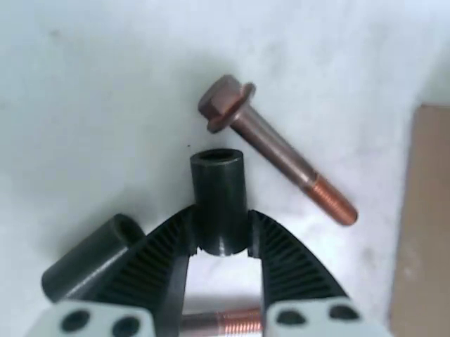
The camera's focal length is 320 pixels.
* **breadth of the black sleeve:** 1.8 cm.
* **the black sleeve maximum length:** 3.8 cm.
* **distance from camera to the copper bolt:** 11.5 cm.
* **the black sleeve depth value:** 10.8 cm.
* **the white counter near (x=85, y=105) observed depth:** 10.5 cm.
